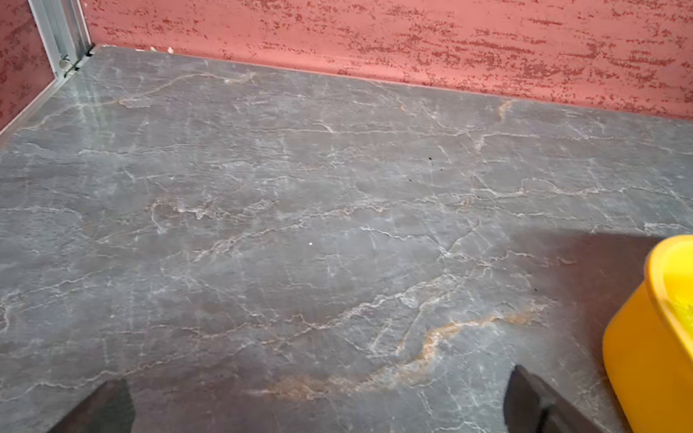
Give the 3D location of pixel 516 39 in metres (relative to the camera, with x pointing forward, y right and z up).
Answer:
(0.425, 0.184, 0.183)

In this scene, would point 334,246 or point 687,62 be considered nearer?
point 334,246

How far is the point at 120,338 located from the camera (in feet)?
0.66

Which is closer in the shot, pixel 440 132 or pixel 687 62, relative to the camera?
pixel 440 132

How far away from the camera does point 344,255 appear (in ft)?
0.84

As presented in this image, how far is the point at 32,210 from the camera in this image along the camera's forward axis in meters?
0.24

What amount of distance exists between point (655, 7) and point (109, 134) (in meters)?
0.54

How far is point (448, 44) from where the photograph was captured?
42.7cm

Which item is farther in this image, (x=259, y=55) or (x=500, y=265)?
(x=259, y=55)

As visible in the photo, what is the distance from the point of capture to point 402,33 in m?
0.42

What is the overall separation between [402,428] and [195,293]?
0.13 m

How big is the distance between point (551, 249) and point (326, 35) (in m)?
0.29

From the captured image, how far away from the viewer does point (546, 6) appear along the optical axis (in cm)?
40.0

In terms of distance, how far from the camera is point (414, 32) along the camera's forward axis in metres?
0.42

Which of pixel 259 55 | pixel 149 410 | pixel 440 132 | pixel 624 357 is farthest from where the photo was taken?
pixel 259 55

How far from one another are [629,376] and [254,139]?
0.904 ft

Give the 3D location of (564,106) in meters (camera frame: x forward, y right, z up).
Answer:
(0.430, 0.234, 0.113)

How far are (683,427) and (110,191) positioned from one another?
0.33 meters

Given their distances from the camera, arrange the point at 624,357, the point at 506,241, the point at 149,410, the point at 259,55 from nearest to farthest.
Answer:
the point at 149,410 → the point at 624,357 → the point at 506,241 → the point at 259,55

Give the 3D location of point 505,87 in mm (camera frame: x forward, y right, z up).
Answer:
(464, 186, 145)

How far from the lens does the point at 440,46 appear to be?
428 millimetres

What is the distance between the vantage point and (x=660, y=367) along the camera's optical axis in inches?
7.38

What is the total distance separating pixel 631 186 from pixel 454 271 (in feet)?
0.68
